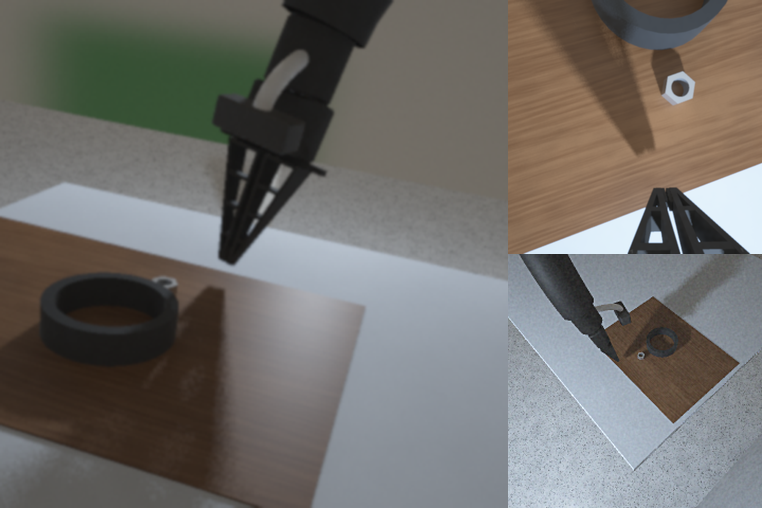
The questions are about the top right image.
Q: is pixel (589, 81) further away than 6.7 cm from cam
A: yes
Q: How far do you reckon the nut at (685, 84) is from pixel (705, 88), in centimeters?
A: ~1.9 cm
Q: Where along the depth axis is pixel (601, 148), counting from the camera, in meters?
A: ~0.132 m
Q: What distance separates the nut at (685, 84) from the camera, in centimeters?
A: ~13.4 cm
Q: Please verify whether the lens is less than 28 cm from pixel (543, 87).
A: yes
